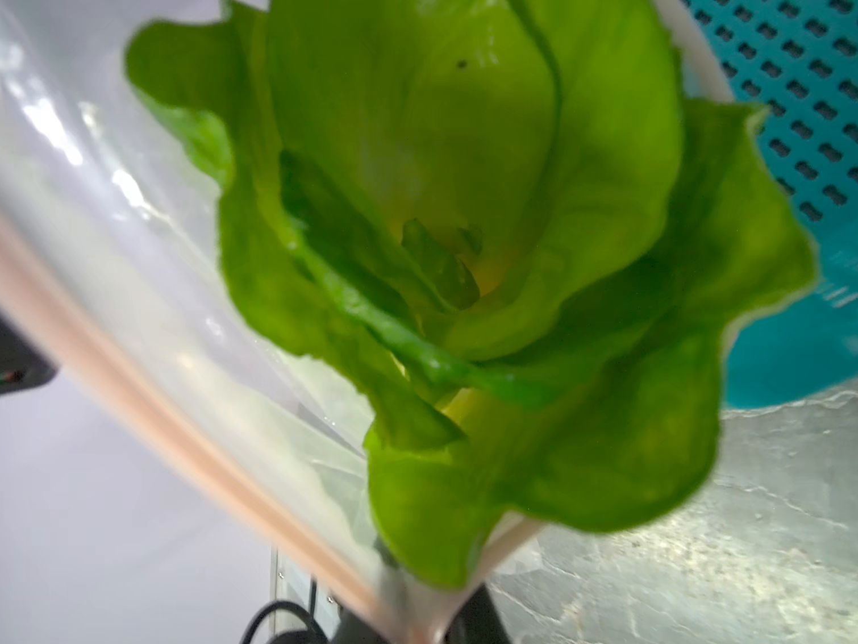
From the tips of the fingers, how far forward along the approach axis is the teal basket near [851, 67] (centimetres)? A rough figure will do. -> 13 centimetres
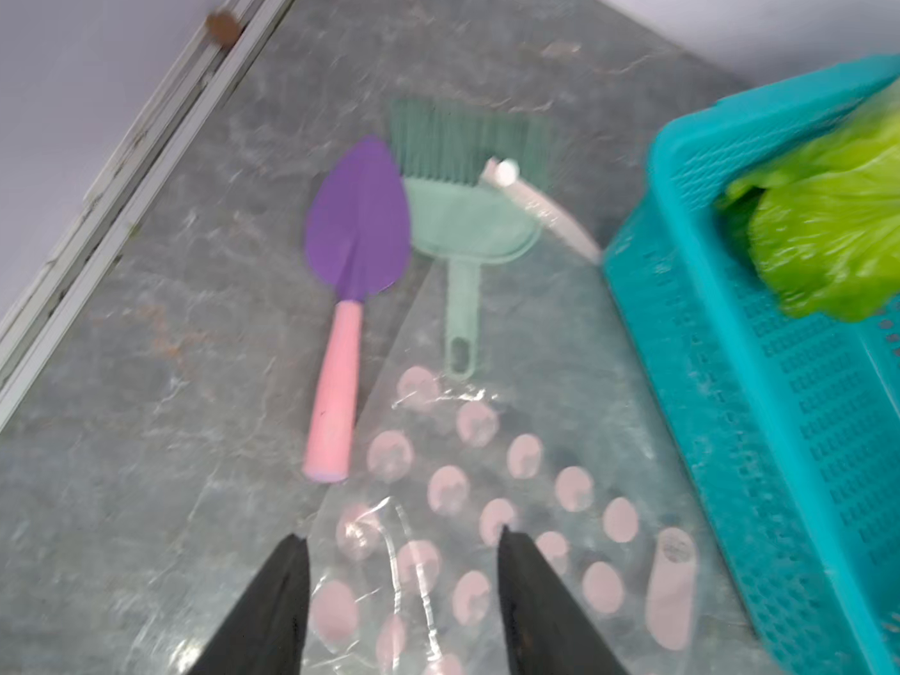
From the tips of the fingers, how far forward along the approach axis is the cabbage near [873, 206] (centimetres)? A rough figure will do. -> 20 centimetres
